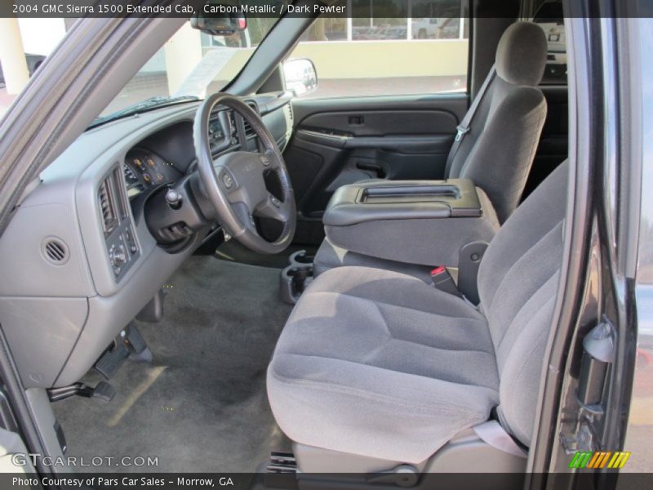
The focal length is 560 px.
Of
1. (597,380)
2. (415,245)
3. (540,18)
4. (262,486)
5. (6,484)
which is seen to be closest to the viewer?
(597,380)

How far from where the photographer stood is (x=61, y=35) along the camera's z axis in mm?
923

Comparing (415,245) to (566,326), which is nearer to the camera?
(566,326)

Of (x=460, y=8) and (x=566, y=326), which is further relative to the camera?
(x=460, y=8)

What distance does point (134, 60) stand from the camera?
3.11ft

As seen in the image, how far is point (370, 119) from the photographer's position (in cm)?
289

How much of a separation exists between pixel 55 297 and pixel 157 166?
0.59 m

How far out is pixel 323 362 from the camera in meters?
1.15

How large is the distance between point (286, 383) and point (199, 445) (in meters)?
0.75

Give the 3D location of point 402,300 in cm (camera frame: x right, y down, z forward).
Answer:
(21, 15, 151)

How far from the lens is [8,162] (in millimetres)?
961

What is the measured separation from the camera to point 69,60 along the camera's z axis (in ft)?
2.93

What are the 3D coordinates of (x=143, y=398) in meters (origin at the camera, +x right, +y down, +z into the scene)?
(-0.62, 0.52, 1.88)

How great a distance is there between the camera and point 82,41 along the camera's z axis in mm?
875

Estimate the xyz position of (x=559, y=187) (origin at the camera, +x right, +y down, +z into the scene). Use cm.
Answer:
(53, -13, 126)

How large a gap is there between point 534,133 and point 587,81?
46.5 inches

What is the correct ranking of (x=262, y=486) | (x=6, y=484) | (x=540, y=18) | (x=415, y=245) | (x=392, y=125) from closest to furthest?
(x=6, y=484)
(x=262, y=486)
(x=415, y=245)
(x=540, y=18)
(x=392, y=125)

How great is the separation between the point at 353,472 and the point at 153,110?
134cm

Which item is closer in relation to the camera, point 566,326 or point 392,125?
point 566,326

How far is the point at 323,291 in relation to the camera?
1.50 metres

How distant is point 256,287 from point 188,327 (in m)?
0.39

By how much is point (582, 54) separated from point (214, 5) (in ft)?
4.24

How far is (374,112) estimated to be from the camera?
2.88 m
